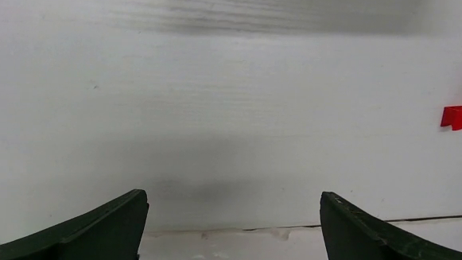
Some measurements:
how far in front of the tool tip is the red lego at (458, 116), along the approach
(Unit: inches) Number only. 5.0
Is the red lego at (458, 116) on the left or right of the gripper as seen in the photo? right
